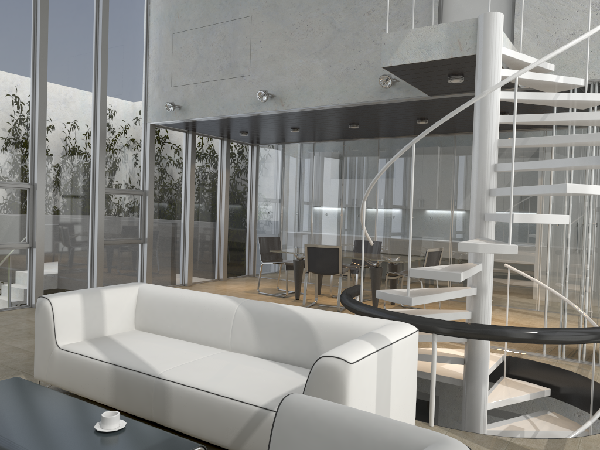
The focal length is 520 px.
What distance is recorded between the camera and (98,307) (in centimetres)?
397

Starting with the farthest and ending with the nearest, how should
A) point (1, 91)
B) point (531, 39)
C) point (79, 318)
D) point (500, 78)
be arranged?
point (1, 91), point (531, 39), point (500, 78), point (79, 318)

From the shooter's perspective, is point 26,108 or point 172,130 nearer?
point 26,108

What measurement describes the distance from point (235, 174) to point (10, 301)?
4.76 meters

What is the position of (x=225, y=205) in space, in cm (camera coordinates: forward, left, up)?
(981, 141, 36)

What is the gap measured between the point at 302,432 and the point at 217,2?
7005 mm

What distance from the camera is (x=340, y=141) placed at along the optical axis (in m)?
9.47

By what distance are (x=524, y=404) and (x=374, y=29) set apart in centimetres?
469

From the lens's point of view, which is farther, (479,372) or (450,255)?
(450,255)

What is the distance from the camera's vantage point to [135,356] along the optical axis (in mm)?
3412

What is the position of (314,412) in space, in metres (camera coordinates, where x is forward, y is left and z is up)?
(1.77, -0.05, -0.64)

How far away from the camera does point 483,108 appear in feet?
13.7

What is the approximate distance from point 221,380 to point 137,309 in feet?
4.95

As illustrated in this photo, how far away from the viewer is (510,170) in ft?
13.4

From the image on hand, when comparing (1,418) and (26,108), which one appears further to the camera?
(26,108)

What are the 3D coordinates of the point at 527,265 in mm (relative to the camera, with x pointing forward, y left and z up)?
(7790, -3404, -602)

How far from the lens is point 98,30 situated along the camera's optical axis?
295 inches

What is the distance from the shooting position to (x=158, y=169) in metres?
8.57

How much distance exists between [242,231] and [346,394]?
26.9ft

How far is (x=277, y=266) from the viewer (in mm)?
10263

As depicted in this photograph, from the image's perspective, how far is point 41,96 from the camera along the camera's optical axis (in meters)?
6.75

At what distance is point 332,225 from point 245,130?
2380 mm

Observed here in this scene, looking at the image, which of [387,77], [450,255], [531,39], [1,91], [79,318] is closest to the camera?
[79,318]
